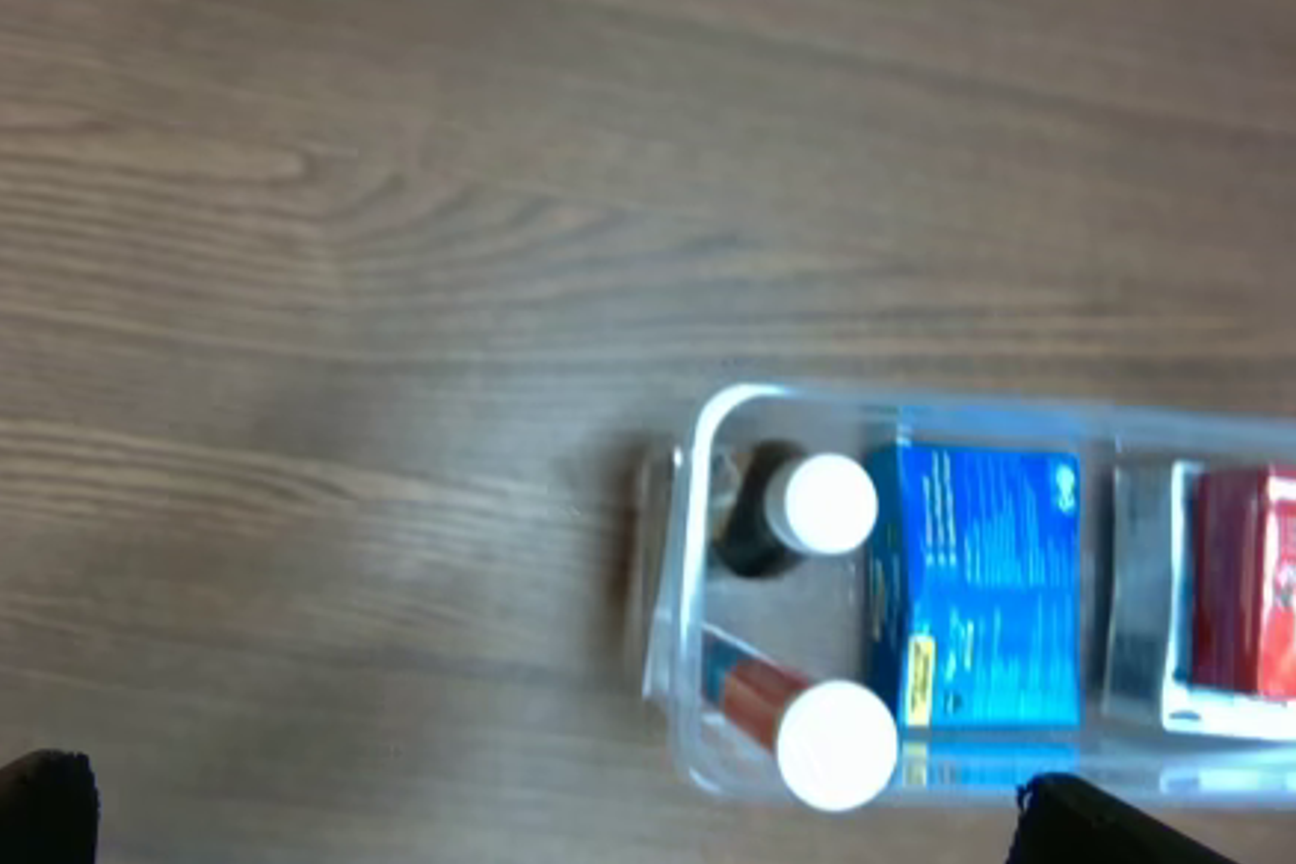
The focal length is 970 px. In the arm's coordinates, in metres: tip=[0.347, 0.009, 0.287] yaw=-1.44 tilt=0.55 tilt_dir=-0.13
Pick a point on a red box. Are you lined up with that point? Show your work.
Red box: pixel (1294, 528)
Where the gripper would land: (429, 604)
Gap right in the picture ≈ 0.312 m
Gap up in the picture ≈ 0.035 m
Picture right, in the arm's axes = (cos(yaw), sin(yaw)) = (cos(-1.44), sin(-1.44)) = (0.130, -0.991)
Picture up, in the arm's axes = (-sin(yaw), cos(yaw)) = (0.991, 0.130)
Move = gap right × picture right + gap up × picture up = 0.312 × (0.130, -0.991) + 0.035 × (0.991, 0.130) = (0.075, -0.305) m
Goal = tip + move = (0.347, 0.009) + (0.075, -0.305) = (0.422, -0.296) m
Distance to move = √(0.075² + (-0.305)²) = 0.314 m
Lined up (within 0.02 m)? 0.314 ≥ 0.02, so no
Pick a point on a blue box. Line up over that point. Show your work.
Blue box: pixel (972, 625)
Where the gripper would land: (429, 604)
Gap right in the picture ≈ 0.208 m
Gap up in the picture ≈ -0.005 m
Picture right, in the arm's axes = (cos(yaw), sin(yaw)) = (cos(-1.44), sin(-1.44)) = (0.130, -0.991)
Picture up, in the arm's axes = (-sin(yaw), cos(yaw)) = (0.991, 0.130)
Move = gap right × picture right + gap up × picture up = 0.208 × (0.130, -0.991) + (-0.005) × (0.991, 0.130) = (0.022, -0.207) m
Goal = tip + move = (0.347, 0.009) + (0.022, -0.207) = (0.369, -0.198) m
Distance to move = √(0.022² + (-0.207)²) = 0.208 m
Already lined up (within 0.02 m)? 0.208 ≥ 0.02, so no
